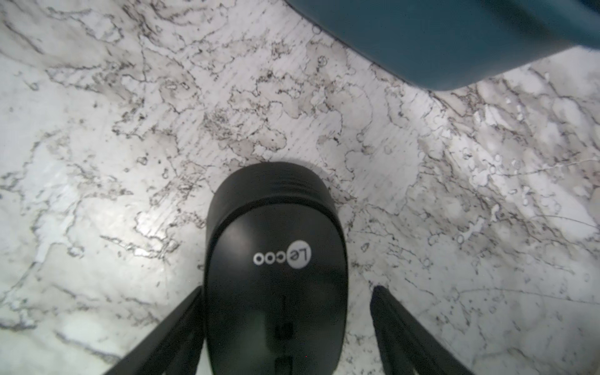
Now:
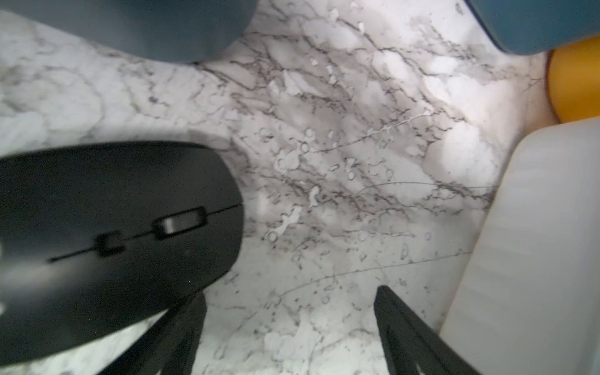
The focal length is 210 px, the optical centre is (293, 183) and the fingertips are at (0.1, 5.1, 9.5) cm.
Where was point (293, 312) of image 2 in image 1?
[466, 311]
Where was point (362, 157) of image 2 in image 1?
[536, 187]
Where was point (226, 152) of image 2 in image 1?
[439, 161]
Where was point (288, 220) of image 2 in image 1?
[473, 228]
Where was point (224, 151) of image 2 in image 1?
[437, 161]
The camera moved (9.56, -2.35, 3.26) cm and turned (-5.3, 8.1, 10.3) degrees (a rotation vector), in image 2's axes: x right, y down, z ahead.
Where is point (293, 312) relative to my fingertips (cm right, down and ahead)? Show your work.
Same point in image 1: (466, 311)
Lens distortion: small
With the camera's turn undone = (466, 311) rotated by (5.3, -8.1, -10.3) degrees = (431, 249)
Parallax in x = 431 - 293 = 138 px
Pixels from centre = 431 - 293 = 138 px
Depth = (focal length * move right - pixels from centre * move ahead) / parallax = (210 * 9.56 - 138 * 3.26) / 138 = (2007.6 - 449.88) / 138 = 1557.72 / 138 = 11.3 cm
Right of the camera: about 0.0 cm
Down from the camera: about 6.5 cm
From the fingertips = (right, down, depth) - fingertips = (0.0, 6.5, 11.3) - (0.1, 5.1, 9.5) = (-0.1, 1.4, 1.8) cm
Is that point where the fingertips would close? no
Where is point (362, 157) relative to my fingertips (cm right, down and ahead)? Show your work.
Same point in image 1: (536, 187)
Lens distortion: small
With the camera's turn undone = (536, 187) rotated by (5.3, -8.1, -10.3) degrees = (474, 133)
Parallax in x = 474 - 362 = 112 px
Pixels from centre = 474 - 293 = 181 px
Depth = (focal length * move right - pixels from centre * move ahead) / parallax = (210 * 9.56 - 181 * 3.26) / 112 = (2007.6 - 590.06) / 112 = 1417.54 / 112 = 12.7 cm
Right of the camera = (x - centre x) * depth / focal length = (362 - 293) * 12.7 / 210 = 4.2 cm
Down from the camera = (y - centre y) * depth / focal length = (157 - 183) * 12.7 / 210 = -1.6 cm
From the fingertips = (right, down, depth) - fingertips = (4.2, -1.6, 12.7) - (0.1, 5.1, 9.5) = (4.1, -6.7, 3.2) cm
Is that point where the fingertips would close? no
